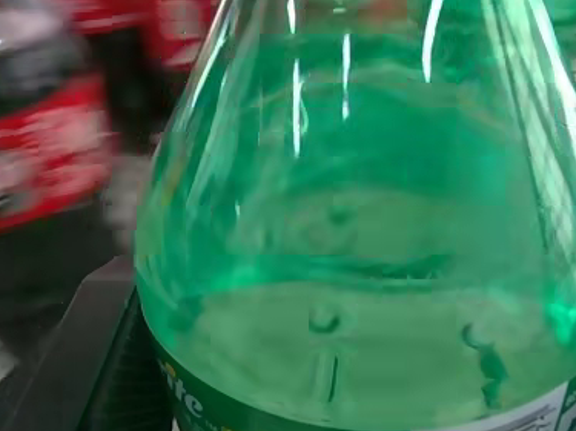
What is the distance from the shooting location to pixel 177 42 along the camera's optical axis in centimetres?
23.3

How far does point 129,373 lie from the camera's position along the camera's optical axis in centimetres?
6.7

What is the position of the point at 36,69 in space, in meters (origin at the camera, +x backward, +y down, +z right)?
(-0.165, -0.039, -0.068)

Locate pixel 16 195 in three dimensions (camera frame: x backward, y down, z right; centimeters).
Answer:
(-16.9, -0.6, -7.5)

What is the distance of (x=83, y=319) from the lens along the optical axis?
0.070 metres

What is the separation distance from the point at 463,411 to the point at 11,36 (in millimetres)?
153

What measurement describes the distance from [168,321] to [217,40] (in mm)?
32

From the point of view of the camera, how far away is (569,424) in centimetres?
6.5

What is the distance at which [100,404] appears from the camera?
6.0 centimetres

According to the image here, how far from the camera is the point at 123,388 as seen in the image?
0.065m

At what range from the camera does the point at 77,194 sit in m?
0.187

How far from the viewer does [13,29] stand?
163 mm

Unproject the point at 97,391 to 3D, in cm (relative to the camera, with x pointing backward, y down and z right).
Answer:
(-6.1, 1.8, -1.9)

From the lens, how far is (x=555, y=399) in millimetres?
60

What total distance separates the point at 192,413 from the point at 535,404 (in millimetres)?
36

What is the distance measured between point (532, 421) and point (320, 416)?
0.022m
